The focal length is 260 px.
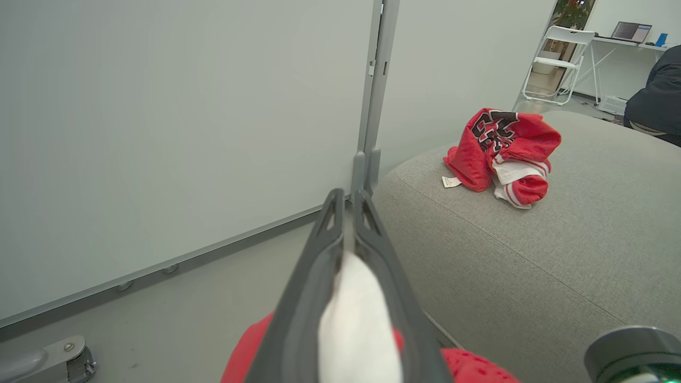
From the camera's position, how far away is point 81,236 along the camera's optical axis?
0.465 m

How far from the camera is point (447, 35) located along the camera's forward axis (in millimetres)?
794

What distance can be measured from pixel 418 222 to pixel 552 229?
0.199m

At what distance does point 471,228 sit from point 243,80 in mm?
498

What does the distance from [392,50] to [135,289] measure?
0.892 m

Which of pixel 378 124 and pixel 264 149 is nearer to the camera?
pixel 264 149

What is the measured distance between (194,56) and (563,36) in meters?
3.591

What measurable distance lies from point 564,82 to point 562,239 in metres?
3.891

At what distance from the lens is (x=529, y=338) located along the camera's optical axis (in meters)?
0.349

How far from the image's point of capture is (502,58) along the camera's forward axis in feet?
3.424

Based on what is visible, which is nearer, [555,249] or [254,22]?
[555,249]

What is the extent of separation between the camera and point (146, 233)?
537mm

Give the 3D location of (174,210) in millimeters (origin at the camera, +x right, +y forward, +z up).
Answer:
(-361, 552, -63)

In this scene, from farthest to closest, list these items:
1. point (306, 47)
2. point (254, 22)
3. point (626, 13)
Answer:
point (626, 13) → point (306, 47) → point (254, 22)

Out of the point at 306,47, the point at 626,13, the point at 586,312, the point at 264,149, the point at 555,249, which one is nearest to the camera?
the point at 586,312

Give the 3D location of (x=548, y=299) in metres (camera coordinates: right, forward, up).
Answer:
(0.274, 0.335, -0.159)

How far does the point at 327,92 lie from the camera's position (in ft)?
2.115

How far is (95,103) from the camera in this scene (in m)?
0.392

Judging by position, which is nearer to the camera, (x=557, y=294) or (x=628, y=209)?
(x=557, y=294)

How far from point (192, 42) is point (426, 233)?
0.522 m

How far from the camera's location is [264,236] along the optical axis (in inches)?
31.08

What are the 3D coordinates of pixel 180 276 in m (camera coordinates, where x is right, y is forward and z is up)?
(-0.411, 0.648, -0.245)

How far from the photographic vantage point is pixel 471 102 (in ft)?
3.486
